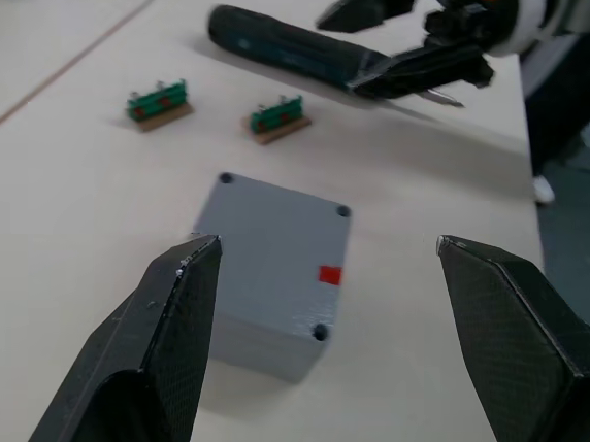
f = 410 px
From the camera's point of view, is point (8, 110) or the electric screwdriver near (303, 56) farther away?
the electric screwdriver near (303, 56)
